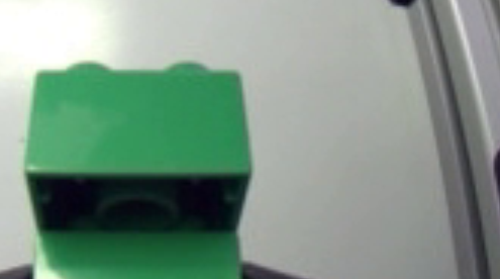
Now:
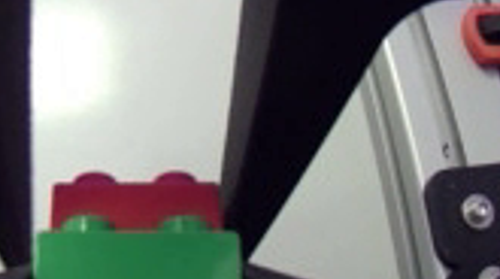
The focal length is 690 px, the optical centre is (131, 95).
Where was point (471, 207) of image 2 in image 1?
out of view
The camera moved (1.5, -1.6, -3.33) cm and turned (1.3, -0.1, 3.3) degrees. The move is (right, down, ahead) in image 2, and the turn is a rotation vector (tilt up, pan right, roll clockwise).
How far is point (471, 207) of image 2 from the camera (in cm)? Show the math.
In image 1: out of view, so can't triangulate
Depth ≈ 23.9 cm
